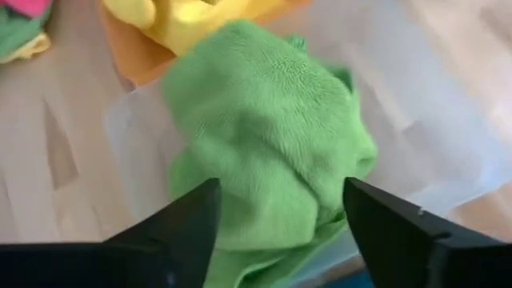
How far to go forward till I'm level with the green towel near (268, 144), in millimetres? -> about 43 mm
